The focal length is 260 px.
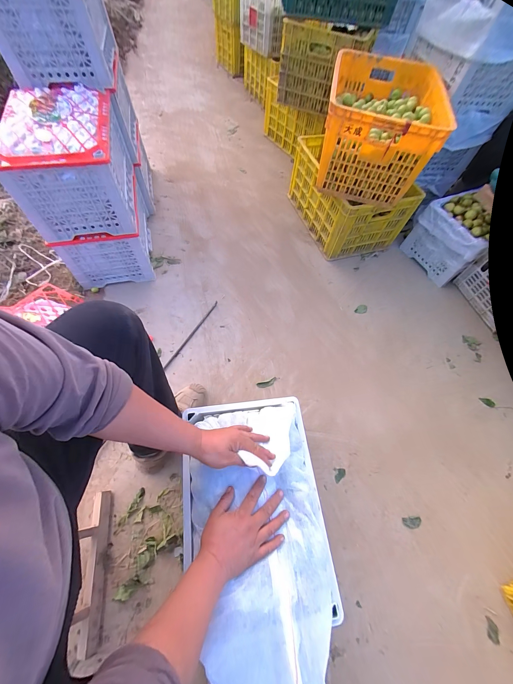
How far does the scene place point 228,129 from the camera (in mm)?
1631

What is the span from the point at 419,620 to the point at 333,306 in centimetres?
91.9

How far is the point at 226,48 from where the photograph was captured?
1.795 m

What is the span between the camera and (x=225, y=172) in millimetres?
1371

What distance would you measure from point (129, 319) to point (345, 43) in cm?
139.6

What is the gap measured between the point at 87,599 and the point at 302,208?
4.970 feet

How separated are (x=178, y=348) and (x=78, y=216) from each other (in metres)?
0.497

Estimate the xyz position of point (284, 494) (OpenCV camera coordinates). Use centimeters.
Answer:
(5.8, 31.1, 53.1)

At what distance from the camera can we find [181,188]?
131.4cm

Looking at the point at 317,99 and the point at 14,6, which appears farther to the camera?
the point at 317,99

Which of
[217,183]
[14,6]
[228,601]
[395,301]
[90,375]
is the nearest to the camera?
[90,375]

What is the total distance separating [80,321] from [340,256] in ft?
3.461

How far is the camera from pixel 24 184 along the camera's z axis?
67.2cm

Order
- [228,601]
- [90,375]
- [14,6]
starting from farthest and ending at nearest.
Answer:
[14,6], [228,601], [90,375]

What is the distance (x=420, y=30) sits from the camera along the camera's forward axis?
101.2 centimetres

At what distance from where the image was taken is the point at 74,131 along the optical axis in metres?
0.674

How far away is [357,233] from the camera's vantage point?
106.9 centimetres

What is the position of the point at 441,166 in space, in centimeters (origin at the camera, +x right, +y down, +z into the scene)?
(76.0, -72.2, 106.9)

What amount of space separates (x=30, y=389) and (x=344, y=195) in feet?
3.445

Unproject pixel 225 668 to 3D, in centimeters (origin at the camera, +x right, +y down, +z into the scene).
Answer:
(-4.8, 50.9, 40.6)

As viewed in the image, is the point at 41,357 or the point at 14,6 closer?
the point at 41,357

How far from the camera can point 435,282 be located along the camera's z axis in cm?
111.8

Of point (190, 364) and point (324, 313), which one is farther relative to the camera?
point (324, 313)
